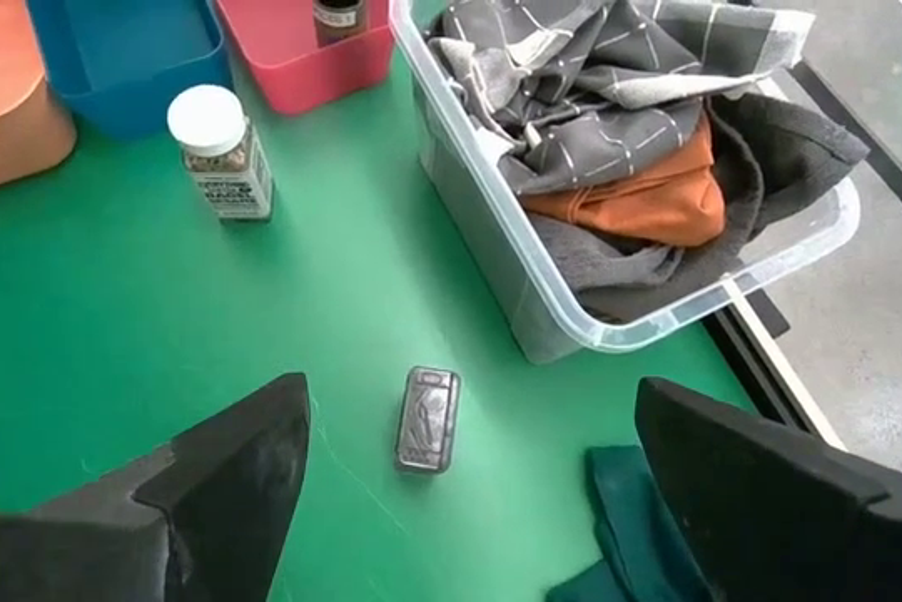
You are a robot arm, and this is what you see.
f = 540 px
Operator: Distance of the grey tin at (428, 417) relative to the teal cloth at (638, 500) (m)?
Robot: The direct distance between the teal cloth at (638, 500) and the grey tin at (428, 417) works out to 0.162 metres.
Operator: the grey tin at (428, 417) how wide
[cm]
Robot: Edge to edge, the grey tin at (428, 417) spans 3.1 centimetres.
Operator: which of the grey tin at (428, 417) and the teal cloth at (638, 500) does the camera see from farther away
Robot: In this photo, of the grey tin at (428, 417) and the teal cloth at (638, 500), the more distant one is the teal cloth.
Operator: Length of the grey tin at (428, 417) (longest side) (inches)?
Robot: Lengthwise, the grey tin at (428, 417) comes in at around 2.3 inches.
